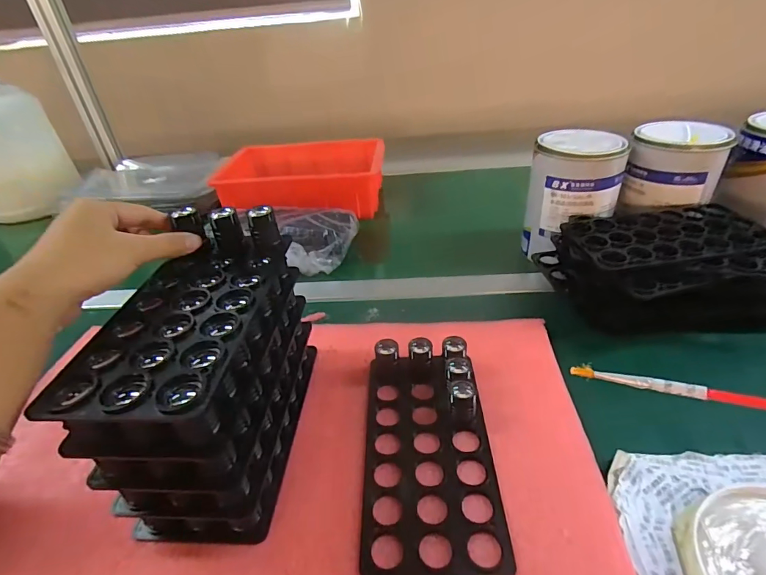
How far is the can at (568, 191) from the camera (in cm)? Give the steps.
Edge pixels: (552, 130), (552, 250)
True size ~ 15.3 cm
Apparent size = 250 - 130 = 120 px
Focal length ~ 410 px
Distance = focal length * true size / apparent size = 410 * 15.3 / 120 = 52.3 cm
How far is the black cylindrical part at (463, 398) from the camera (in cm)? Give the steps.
Edge pixels: (462, 380), (464, 422)
True size ~ 3.6 cm
Apparent size = sqrt((464 - 462)**2 + (422 - 380)**2) = 42 px
Distance = focal length * true size / apparent size = 410 * 3.6 / 42 = 35.1 cm
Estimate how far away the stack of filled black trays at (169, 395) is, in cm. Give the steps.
Edge pixels: (175, 211), (173, 542)
True size ~ 25.6 cm
Apparent size = sqrt((175 - 173)**2 + (542 - 211)**2) = 331 px
Distance = focal length * true size / apparent size = 410 * 25.6 / 331 = 31.7 cm
